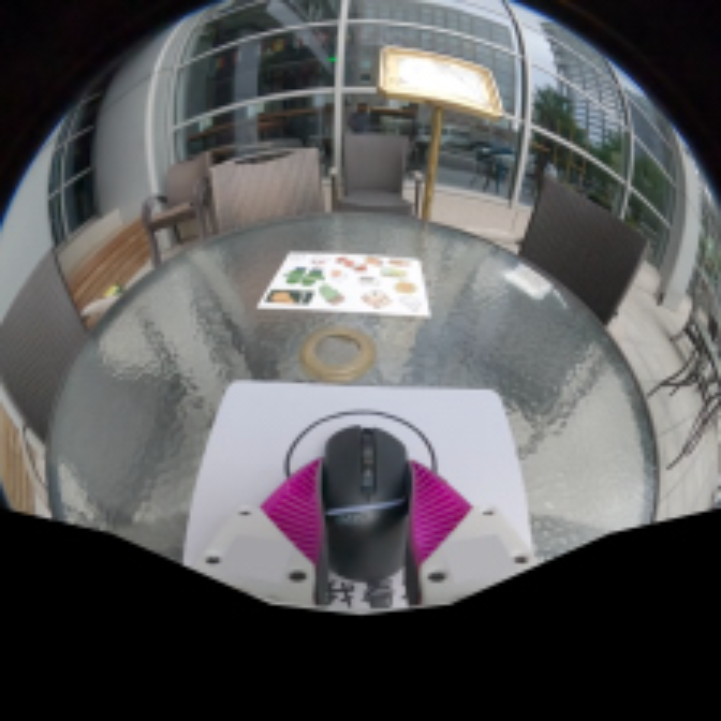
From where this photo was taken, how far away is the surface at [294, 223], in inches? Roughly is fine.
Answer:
The camera is 21 inches from the surface at [294, 223].
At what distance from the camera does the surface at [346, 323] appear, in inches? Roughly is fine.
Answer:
Approximately 12 inches.
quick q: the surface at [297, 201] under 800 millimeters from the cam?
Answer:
no
